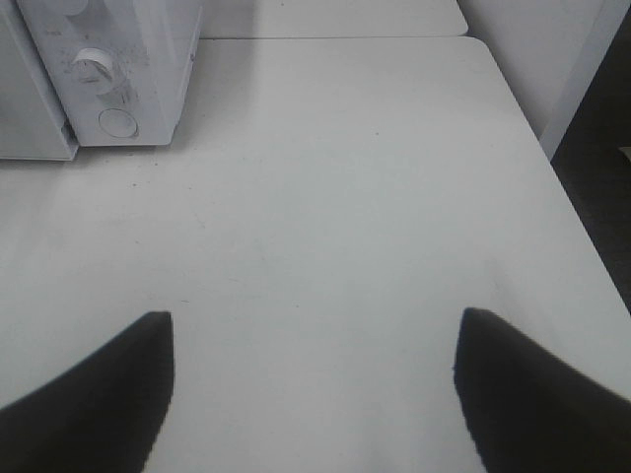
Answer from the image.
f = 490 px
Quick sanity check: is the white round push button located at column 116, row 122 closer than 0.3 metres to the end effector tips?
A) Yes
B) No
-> B
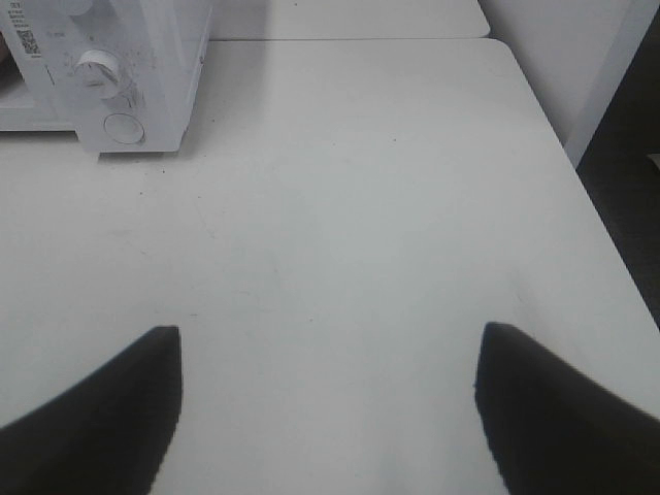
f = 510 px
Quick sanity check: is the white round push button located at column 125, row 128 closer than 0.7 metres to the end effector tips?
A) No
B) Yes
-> B
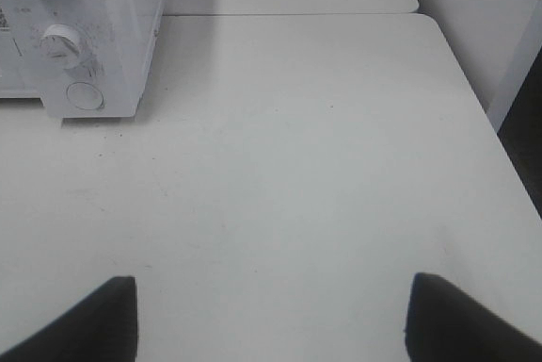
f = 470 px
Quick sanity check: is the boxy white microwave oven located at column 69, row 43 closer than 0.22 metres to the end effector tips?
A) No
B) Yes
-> A
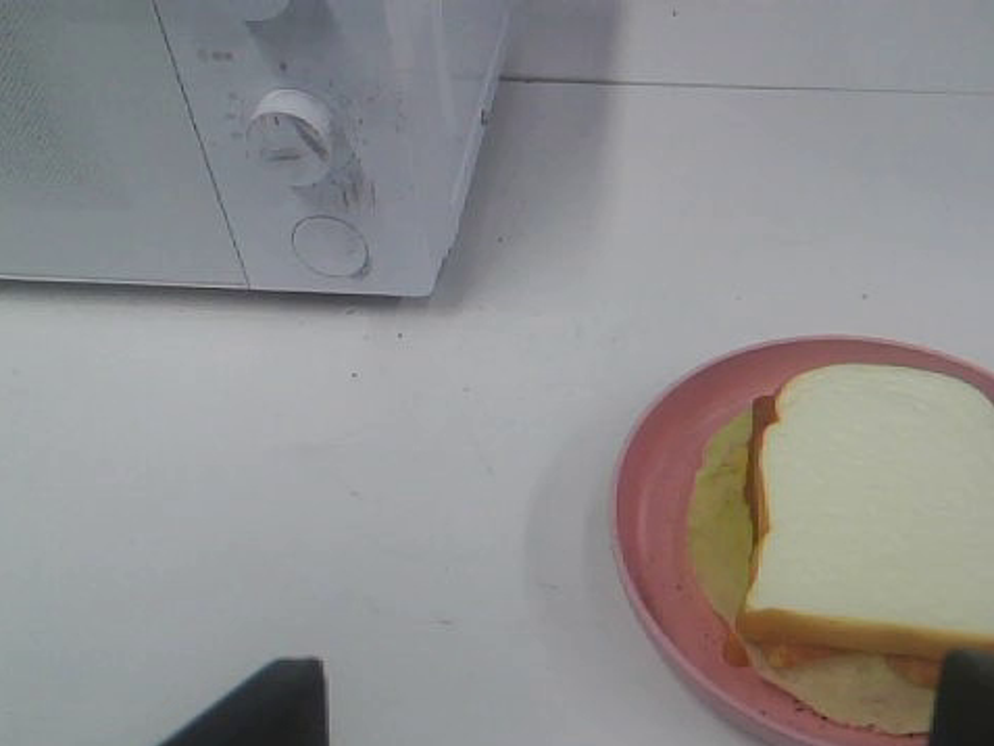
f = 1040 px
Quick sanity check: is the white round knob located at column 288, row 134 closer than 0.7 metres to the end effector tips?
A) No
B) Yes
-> B
